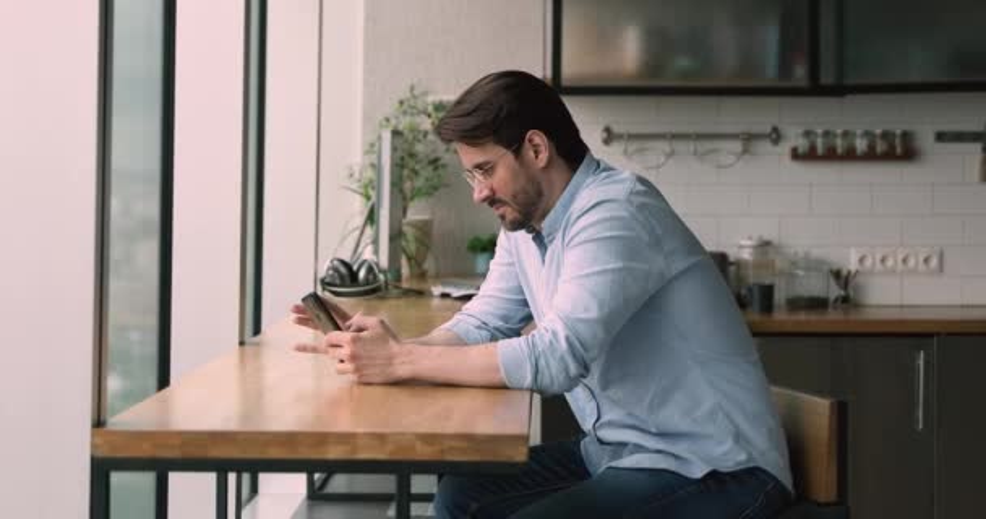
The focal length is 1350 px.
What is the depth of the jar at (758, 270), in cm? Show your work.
Edge pixels: (754, 236), (759, 312)
True size ≈ 29.5 cm
Size in pixels = √((759 − 754)² + (312 − 236)²) = 76 px
Distance from the camera = focal length × true size ÷ size in pixels = 1350 × 29.5 ÷ 76 = 524.0 cm
